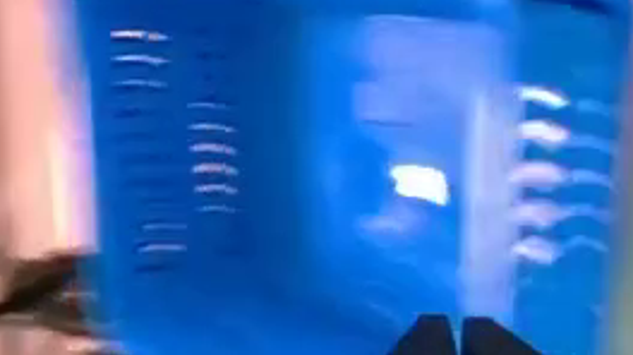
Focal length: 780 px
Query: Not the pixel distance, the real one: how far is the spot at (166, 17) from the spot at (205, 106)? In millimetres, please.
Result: 31
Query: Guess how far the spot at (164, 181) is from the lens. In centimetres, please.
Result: 25.3
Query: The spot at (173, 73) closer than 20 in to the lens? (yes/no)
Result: Yes
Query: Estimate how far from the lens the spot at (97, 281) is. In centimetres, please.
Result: 24.5
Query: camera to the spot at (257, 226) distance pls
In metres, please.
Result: 0.279
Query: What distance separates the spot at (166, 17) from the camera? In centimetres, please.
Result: 23.6
